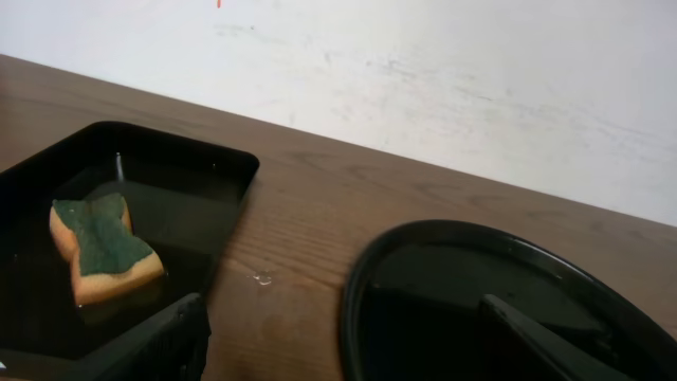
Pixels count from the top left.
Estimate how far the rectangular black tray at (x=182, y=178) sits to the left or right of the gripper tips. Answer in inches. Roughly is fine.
left: 7

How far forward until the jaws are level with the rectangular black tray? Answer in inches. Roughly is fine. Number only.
11

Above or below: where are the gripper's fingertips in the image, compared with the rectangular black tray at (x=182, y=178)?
below

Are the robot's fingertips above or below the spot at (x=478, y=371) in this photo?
above

